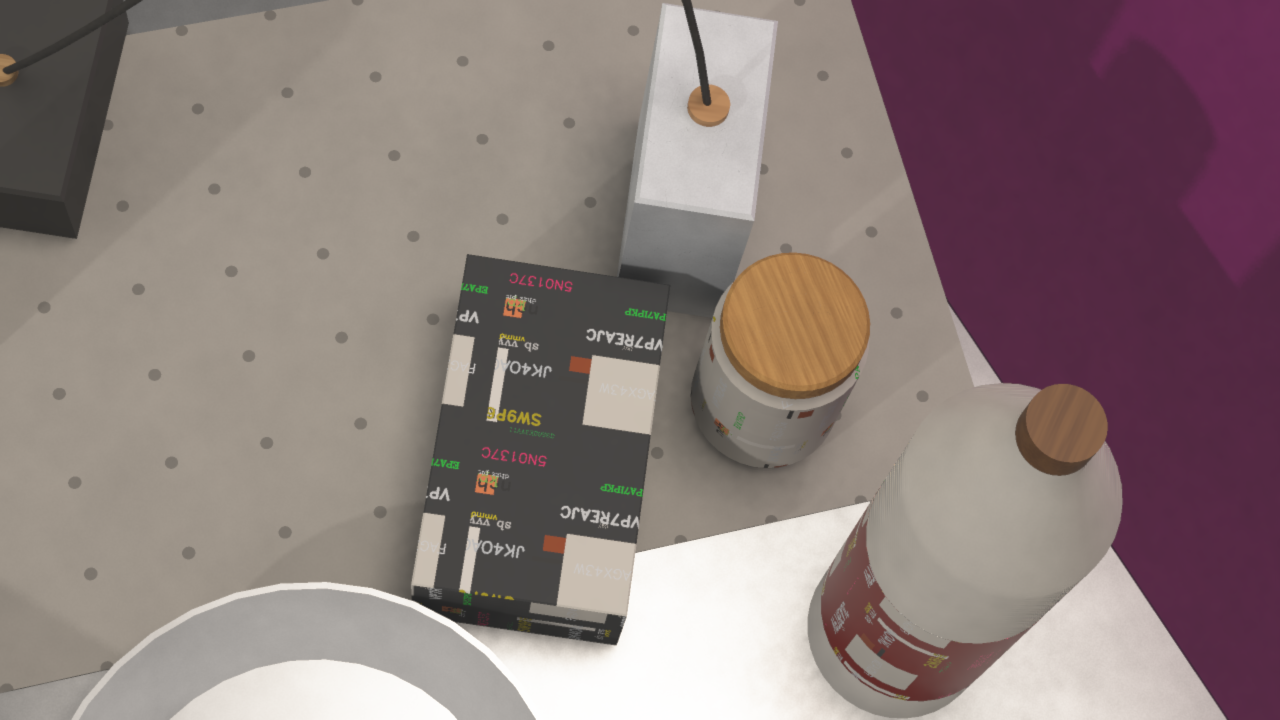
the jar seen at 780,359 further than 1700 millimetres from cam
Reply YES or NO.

NO

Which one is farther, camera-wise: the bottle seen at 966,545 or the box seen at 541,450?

the box

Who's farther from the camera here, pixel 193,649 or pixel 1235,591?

pixel 1235,591

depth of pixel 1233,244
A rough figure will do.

approximately 1258 millimetres

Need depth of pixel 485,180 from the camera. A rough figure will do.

approximately 1156 millimetres

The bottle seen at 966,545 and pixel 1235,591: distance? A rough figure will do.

approximately 668 millimetres

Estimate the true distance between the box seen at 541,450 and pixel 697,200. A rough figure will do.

approximately 138 millimetres

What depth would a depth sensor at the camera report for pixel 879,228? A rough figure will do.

approximately 1167 millimetres

